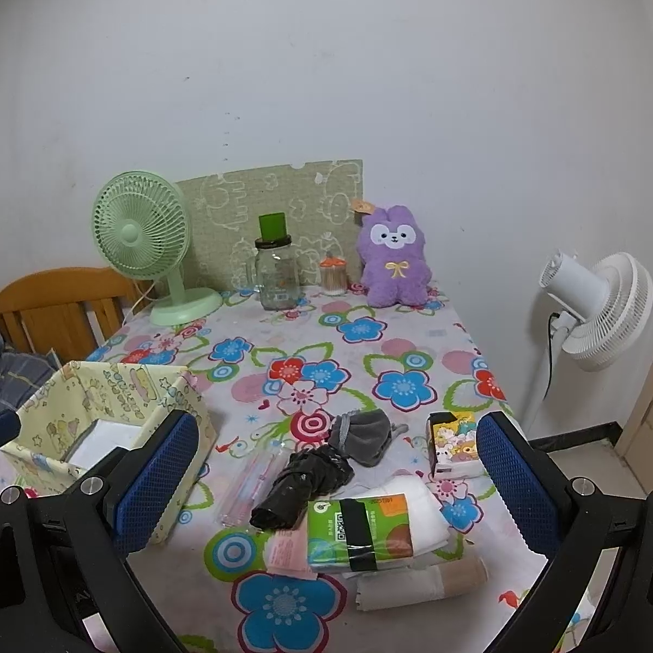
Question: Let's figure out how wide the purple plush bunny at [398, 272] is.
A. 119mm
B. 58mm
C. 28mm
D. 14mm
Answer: A

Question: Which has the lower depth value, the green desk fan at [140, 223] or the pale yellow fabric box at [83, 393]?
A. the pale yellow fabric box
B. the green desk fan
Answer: A

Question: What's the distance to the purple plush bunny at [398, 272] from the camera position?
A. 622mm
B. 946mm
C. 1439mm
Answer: A

